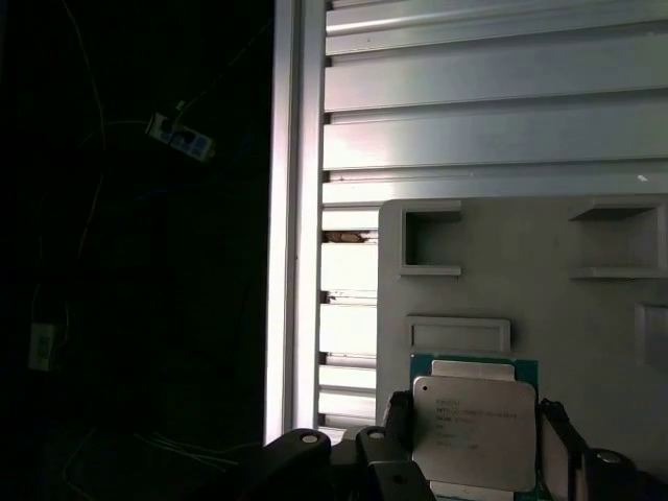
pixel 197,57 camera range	1209 mm.
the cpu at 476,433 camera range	146 mm.
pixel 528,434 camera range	142 mm.
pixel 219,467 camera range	1124 mm.
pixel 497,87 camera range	252 mm.
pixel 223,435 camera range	1124 mm.
